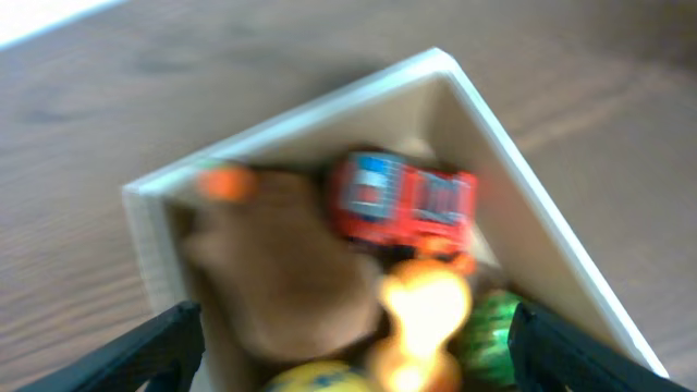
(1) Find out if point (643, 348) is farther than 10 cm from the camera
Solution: yep
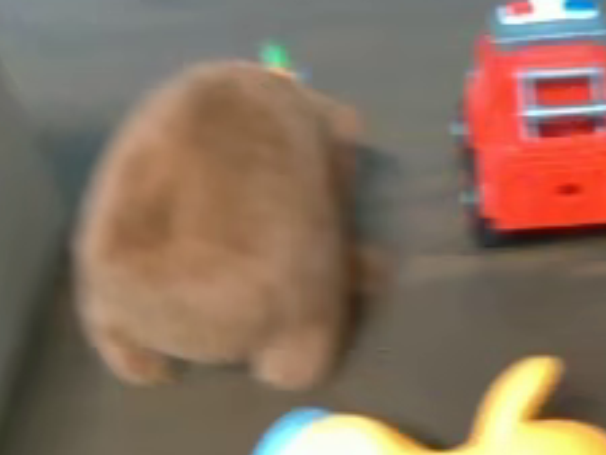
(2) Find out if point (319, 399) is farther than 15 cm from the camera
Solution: yep
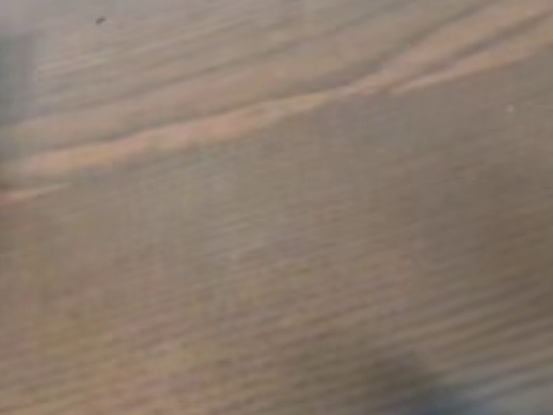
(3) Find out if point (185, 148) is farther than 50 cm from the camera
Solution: nope
